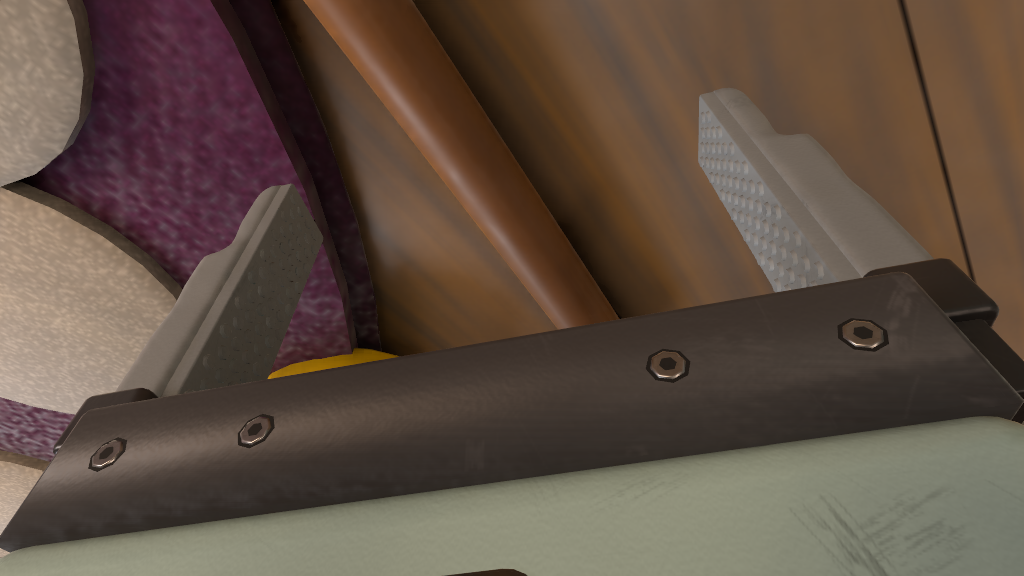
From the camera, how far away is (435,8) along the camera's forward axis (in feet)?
0.557

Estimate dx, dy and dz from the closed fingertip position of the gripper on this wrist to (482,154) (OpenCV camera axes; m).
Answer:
(-0.005, -0.012, 0.030)

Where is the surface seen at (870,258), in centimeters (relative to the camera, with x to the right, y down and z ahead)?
(5.5, -0.4, 8.2)

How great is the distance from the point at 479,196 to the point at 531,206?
0.021 meters

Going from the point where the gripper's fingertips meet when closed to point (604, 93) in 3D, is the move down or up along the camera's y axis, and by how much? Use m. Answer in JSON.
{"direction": "up", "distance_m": 0.036}

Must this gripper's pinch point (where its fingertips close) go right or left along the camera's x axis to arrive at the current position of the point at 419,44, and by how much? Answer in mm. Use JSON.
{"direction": "left", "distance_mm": 23}

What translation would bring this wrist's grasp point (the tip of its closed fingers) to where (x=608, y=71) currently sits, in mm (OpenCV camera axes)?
(38, -41, 33)

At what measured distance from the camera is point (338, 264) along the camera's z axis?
0.231 m

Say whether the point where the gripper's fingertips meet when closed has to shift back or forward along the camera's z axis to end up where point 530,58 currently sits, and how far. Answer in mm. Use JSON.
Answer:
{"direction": "forward", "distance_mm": 30}

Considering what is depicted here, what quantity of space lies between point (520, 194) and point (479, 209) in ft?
0.051

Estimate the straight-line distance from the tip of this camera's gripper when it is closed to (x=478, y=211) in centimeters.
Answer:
4.4

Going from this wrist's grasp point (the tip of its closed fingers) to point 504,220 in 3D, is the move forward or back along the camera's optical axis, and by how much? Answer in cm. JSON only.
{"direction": "forward", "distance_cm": 4.5}

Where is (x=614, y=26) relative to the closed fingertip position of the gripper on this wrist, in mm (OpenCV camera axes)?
(38, -52, 23)

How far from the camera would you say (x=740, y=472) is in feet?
0.160

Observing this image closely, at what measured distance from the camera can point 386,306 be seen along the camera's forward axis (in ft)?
0.852

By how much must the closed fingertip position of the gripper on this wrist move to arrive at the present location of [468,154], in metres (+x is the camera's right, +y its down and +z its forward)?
(-0.010, -0.012, 0.028)

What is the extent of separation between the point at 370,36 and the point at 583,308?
0.129 meters

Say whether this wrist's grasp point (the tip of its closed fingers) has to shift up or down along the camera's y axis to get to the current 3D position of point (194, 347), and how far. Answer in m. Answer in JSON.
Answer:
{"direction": "down", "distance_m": 0.044}

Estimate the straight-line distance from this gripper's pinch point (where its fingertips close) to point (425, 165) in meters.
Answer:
0.067

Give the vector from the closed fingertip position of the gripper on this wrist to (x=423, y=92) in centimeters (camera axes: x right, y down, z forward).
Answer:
(-2.2, -2.7, 1.4)
